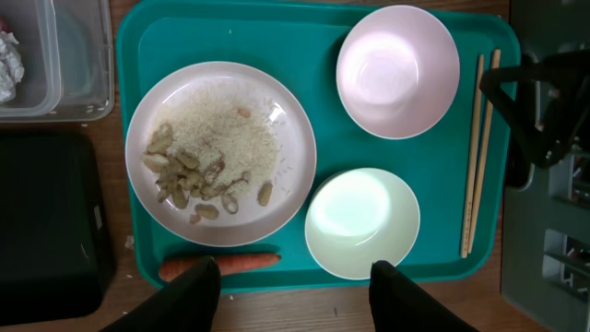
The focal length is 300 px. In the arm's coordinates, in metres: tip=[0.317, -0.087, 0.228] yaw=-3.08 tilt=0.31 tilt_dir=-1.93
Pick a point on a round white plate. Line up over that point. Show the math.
Round white plate: at (241, 229)
Going straight down, the gripper lands at: (267, 161)
Offset right in the picture ~ -0.030 m
Offset up in the picture ~ -0.073 m
Picture right, in the arm's axes = (cos(yaw), sin(yaw)) = (cos(-3.08), sin(-3.08)) = (-0.998, -0.062)
Picture up, in the arm's axes = (-sin(yaw), cos(yaw)) = (0.062, -0.998)
Move = offset right * picture right + offset up * picture up = -0.030 * (-0.998, -0.062) + (-0.073) * (0.062, -0.998) = (0.025, 0.075) m
Target = tip + move = (0.317, -0.087) + (0.025, 0.075) = (0.342, -0.012) m
Length of the move = sqrt(0.025**2 + 0.075**2) = 0.079 m
Lined up to begin with (within 0.02 m)? 0.079 >= 0.02, so no
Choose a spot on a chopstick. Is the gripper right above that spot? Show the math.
Chopstick: at (496, 51)
Going straight down, the gripper lands at: (267, 161)
Offset right in the picture ~ 0.251 m
Offset up in the picture ~ 0.120 m
Picture right, in the arm's axes = (cos(yaw), sin(yaw)) = (cos(-3.08), sin(-3.08)) = (-0.998, -0.062)
Picture up, in the arm's axes = (-sin(yaw), cos(yaw)) = (0.062, -0.998)
Move = offset right * picture right + offset up * picture up = 0.251 * (-0.998, -0.062) + 0.120 * (0.062, -0.998) = (-0.243, -0.135) m
Target = tip + move = (0.317, -0.087) + (-0.243, -0.135) = (0.074, -0.222) m
Length of the move = sqrt((-0.243)**2 + (-0.135)**2) = 0.278 m
Lined up (within 0.02 m)? 0.278 >= 0.02, so no
